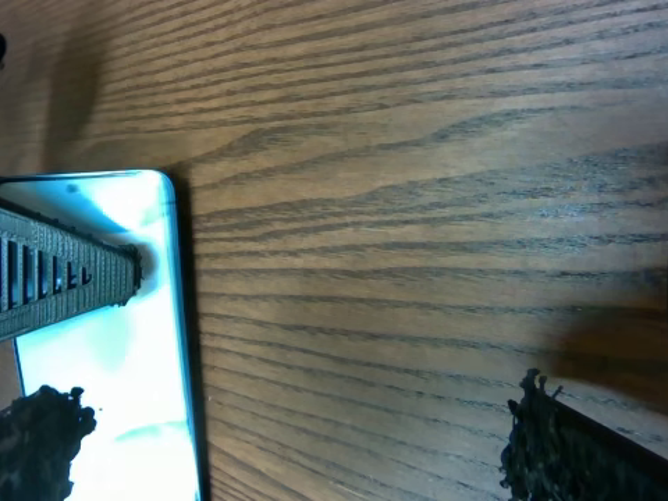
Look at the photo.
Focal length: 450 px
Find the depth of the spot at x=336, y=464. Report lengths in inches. 6.0
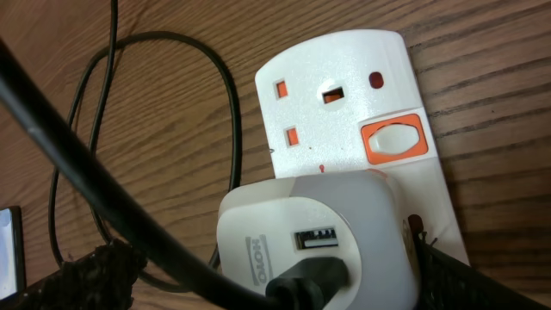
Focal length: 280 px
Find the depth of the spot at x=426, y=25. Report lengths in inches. 4.7
